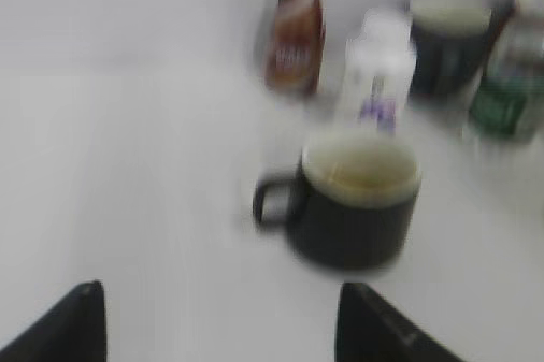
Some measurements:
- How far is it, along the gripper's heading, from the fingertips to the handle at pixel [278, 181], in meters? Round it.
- 0.24 meters or so.
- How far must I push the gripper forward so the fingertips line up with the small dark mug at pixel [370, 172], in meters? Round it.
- Close to 0.27 meters.
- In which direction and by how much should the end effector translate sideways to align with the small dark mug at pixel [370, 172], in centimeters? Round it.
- For the small dark mug at pixel [370, 172]: 12 centimeters right.
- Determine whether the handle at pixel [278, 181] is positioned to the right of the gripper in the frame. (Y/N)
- Y
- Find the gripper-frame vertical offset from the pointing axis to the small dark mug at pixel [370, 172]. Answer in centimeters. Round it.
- The up/down move of the end effector in its own frame that lines it up with the small dark mug at pixel [370, 172] is 6 centimeters down.
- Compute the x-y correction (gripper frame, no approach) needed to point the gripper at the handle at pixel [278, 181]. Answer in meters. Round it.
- The alignment correction needed for the handle at pixel [278, 181] in the tool frame is 0.05 meters right and 0.06 meters down.
